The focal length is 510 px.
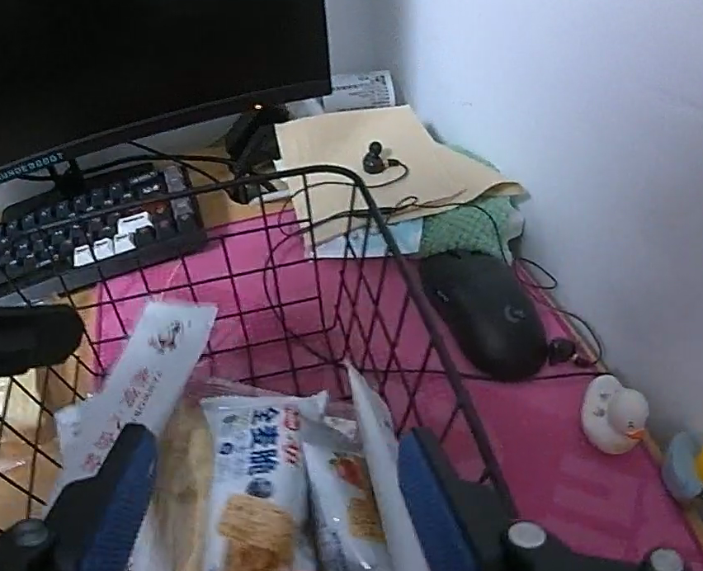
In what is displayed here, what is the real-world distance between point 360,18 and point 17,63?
0.387 m

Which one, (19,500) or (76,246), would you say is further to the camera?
(76,246)

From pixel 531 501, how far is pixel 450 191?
25.0 centimetres

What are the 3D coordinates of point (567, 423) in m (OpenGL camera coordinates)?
(0.138, -0.084, -0.291)

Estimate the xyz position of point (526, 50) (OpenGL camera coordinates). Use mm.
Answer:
(142, 181, -352)

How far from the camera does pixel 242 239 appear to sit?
0.429 m

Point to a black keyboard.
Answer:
[91, 243]

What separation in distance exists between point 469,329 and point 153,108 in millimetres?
307

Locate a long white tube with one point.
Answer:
(404, 533)

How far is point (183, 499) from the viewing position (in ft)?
0.606

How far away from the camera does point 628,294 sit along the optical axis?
32.5 centimetres

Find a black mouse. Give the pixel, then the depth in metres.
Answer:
[495,317], 0.327 metres

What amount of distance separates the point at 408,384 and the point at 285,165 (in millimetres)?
236

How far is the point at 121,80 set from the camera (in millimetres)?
360

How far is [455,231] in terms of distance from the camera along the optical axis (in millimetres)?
390

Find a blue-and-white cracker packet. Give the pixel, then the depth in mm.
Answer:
(256,508), 172 mm

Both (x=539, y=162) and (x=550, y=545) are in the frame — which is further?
(x=539, y=162)

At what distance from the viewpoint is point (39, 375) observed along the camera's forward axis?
0.988 feet

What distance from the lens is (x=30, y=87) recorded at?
324mm

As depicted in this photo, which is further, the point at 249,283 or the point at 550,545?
the point at 249,283

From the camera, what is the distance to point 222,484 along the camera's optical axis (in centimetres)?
18.2

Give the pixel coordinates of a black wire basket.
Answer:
(388, 267)
